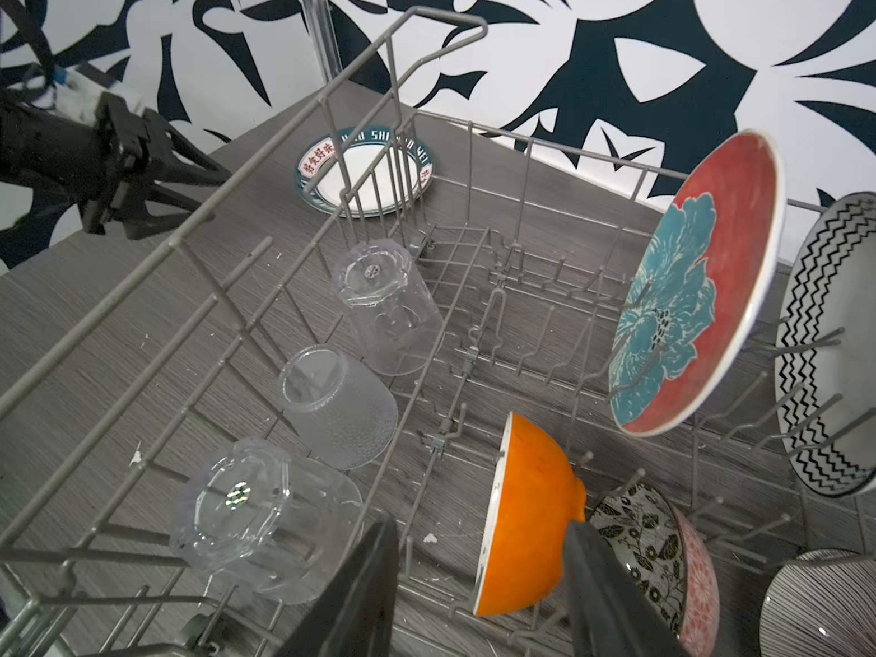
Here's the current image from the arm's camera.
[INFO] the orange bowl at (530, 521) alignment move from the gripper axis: Right: 2.1 centimetres and down: 9.1 centimetres
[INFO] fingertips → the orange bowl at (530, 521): 12.0 centimetres
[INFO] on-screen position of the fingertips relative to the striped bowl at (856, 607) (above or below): Above
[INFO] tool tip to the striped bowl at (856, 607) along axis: 8.2 centimetres
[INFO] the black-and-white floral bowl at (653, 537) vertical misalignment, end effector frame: Down: 13.2 centimetres
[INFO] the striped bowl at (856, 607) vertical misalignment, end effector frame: Down: 17.5 centimetres
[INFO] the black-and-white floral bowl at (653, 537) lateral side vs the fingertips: Right
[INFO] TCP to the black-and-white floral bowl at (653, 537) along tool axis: 9.6 centimetres
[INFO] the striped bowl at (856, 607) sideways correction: Right: 23.9 centimetres
